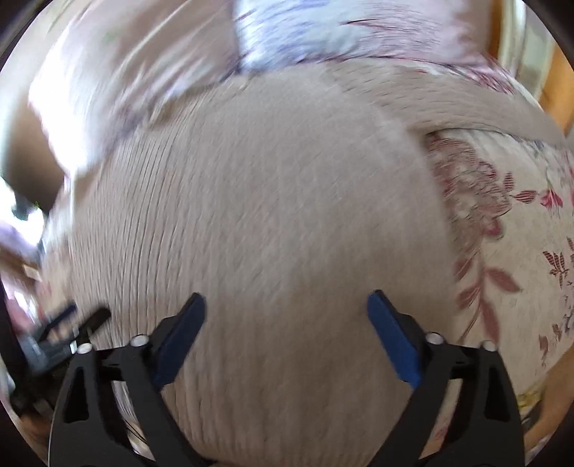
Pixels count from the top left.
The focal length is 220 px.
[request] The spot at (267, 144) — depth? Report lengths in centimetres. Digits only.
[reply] 22.6
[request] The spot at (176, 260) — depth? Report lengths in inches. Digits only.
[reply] 7.3
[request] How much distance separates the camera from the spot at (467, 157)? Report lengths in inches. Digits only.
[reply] 6.6
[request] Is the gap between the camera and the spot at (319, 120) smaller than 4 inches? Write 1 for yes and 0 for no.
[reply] 0
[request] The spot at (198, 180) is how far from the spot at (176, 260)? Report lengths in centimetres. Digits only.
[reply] 9.0
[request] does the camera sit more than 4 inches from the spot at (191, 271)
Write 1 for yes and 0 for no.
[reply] 1
